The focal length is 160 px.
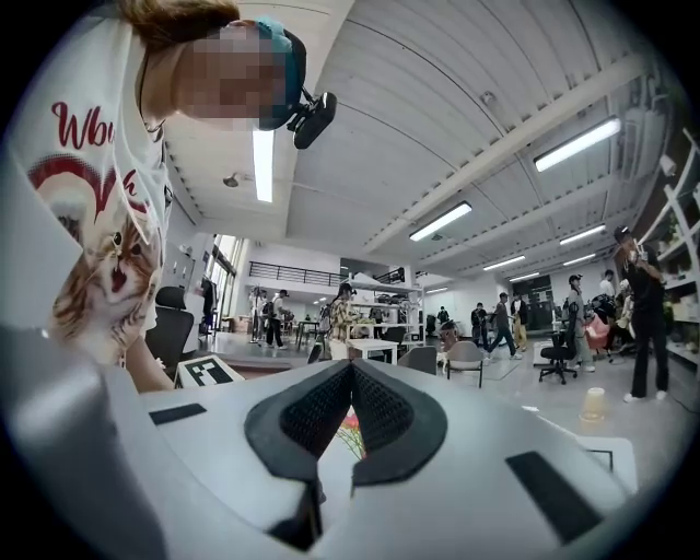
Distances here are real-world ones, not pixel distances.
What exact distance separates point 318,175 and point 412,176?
1295 mm

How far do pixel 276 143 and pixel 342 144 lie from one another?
77.0cm

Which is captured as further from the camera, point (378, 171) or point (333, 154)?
point (378, 171)

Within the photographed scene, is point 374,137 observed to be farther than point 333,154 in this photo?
No

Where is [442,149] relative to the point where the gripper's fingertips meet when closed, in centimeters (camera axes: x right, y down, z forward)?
(106.3, -156.8, 140.5)

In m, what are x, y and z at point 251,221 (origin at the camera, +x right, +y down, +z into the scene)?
(-2.153, -1.183, 3.060)

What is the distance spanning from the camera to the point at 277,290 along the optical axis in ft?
16.234

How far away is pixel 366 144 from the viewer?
1.580 metres

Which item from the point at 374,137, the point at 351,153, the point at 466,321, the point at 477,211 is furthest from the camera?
the point at 466,321

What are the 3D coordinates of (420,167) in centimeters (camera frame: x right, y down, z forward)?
(88.2, -143.1, 183.1)

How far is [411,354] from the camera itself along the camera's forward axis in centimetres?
145.5

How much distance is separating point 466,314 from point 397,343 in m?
3.677

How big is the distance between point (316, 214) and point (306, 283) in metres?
2.732

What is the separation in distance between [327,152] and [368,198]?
1.003 metres

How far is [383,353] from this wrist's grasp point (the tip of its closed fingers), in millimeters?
2948

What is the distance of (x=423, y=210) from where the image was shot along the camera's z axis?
2.382 meters

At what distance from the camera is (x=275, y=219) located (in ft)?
9.948

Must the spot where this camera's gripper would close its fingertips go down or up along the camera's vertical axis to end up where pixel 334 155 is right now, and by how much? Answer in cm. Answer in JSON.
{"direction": "up", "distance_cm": 153.9}

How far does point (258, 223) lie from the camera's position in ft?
10.461

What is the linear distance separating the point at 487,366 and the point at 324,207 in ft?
15.277

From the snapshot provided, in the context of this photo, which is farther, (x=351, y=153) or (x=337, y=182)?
(x=337, y=182)

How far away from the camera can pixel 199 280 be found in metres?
2.478

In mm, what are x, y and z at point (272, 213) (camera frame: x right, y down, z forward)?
(-1526, -1213, 2846)

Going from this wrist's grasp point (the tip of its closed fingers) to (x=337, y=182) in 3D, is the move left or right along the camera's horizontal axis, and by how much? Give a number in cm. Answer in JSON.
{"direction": "left", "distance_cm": 21.6}

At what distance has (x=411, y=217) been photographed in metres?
2.606

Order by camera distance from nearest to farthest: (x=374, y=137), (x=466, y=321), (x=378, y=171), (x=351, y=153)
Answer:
(x=374, y=137) < (x=351, y=153) < (x=378, y=171) < (x=466, y=321)

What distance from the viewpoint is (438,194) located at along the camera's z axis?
2.088m
